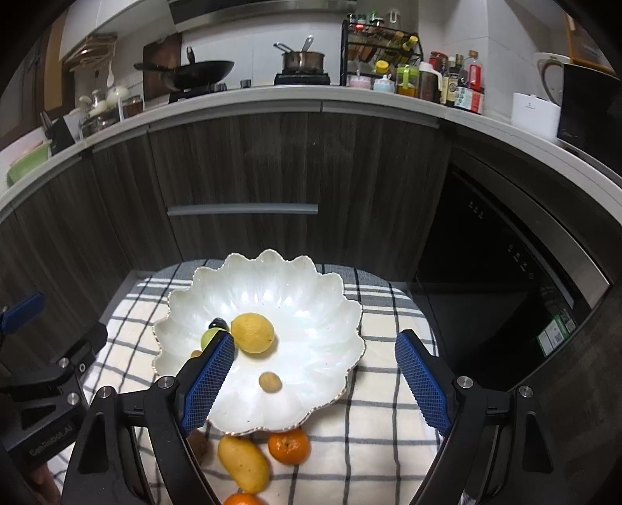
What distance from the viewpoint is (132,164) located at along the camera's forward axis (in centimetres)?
64.9

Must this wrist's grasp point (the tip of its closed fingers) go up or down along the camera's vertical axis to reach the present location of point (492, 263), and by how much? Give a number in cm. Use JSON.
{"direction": "up", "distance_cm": 4.8}

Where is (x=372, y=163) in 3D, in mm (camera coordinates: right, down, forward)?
(179, -322, 674)

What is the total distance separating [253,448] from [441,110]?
85.0 centimetres

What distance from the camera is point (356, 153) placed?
657 millimetres

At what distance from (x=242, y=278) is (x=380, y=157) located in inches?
21.66

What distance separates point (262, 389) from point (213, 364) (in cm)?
23.0

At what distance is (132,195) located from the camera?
736mm

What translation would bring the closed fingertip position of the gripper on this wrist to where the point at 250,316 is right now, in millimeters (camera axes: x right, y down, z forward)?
(-87, 29, 179)

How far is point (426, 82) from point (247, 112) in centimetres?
71.4

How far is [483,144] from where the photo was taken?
42.2cm

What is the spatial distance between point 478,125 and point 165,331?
29.09 inches

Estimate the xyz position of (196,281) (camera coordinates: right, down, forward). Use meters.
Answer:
(-0.192, 0.022, 0.355)

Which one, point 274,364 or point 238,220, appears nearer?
point 274,364

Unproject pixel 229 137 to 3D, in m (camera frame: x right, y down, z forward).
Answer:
(-0.262, -0.401, 0.627)

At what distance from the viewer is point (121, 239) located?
88.0 cm

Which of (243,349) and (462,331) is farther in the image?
(462,331)

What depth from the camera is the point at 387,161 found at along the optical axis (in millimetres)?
666

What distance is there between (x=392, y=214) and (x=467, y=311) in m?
0.417

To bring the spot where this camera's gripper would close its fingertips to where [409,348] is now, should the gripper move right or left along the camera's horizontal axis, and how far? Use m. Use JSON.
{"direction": "right", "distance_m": 0.041}

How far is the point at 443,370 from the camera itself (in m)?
0.077

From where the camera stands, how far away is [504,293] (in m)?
0.389

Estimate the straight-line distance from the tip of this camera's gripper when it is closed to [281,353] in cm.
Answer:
22.0

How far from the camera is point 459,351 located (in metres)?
0.558

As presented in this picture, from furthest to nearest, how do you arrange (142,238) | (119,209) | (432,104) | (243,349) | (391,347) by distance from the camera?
(142,238)
(119,209)
(432,104)
(391,347)
(243,349)

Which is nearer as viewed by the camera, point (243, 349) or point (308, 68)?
point (243, 349)

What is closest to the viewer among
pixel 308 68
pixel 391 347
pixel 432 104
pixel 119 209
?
pixel 391 347
